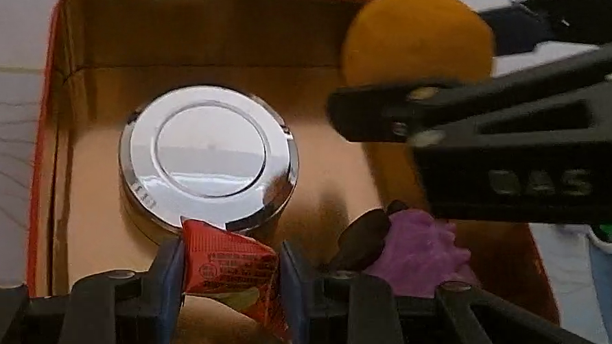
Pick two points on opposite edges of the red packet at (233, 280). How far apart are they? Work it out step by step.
Actual span ≈ 2.1 cm
Edge pixels: (223, 304), (252, 239)
Apparent span = √((252 - 223)² + (304 - 239)²) = 71 px
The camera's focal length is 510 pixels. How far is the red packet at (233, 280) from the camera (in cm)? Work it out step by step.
Depth = focal length × actual span / apparent span = 510 × 2.1 / 71 = 15.1 cm
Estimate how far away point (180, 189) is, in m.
0.201
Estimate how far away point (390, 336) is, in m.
0.076
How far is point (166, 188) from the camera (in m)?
0.200
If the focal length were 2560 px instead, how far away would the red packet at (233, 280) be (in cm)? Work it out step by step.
Depth = focal length × actual span / apparent span = 2560 × 2.1 / 71 = 75.7 cm
